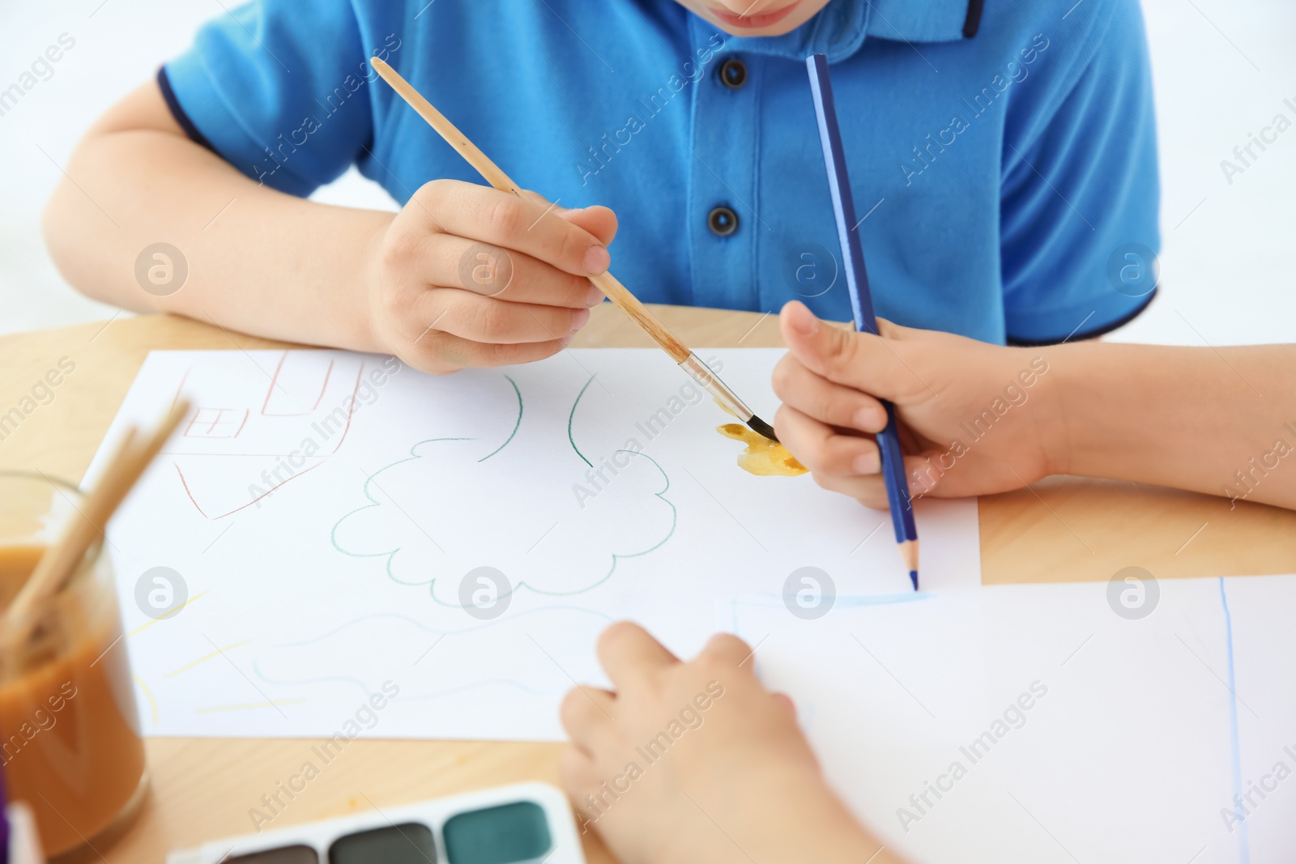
What's the depth to the paintbrush at pixel column 603, row 278?
(A) 26.2 cm (B) 44.5 cm
(B)
need distance the spot at pixel column 1176, row 473 to the paintbrush at pixel column 603, row 278
(A) 3.7 cm (B) 1.7 cm (C) 8.1 cm (D) 17.8 cm
(D)
Depth check: which is nearer the camera, the blue colored pencil at pixel column 861, row 304 or the spot at pixel column 902, row 223?
(A) the spot at pixel column 902, row 223 (B) the blue colored pencil at pixel column 861, row 304
(B)
Estimate the camera's range to the spot at pixel column 283, row 593.
(A) 23.1 cm (B) 40.2 cm
(B)
Depth reading at the spot at pixel column 1176, row 473?
(A) 71.6 cm (B) 15.5 cm (C) 43.0 cm (D) 25.8 cm
(C)
Estimate how far from the lens the spot at pixel column 398, row 481 is.
(A) 44.0 cm (B) 76.0 cm (C) 131.4 cm
(A)
